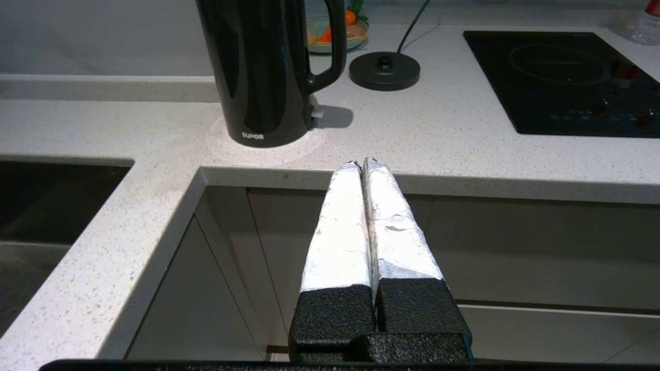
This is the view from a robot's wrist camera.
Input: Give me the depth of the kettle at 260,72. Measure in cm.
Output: Approx. 43.1 cm.
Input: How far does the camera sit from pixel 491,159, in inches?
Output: Approx. 19.2 in.
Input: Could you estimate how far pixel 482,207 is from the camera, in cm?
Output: Approx. 52.9 cm.
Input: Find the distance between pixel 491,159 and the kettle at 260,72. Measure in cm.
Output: Approx. 34.7 cm.
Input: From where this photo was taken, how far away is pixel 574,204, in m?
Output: Approx. 0.506 m.
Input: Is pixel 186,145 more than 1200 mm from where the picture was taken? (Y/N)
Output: N.
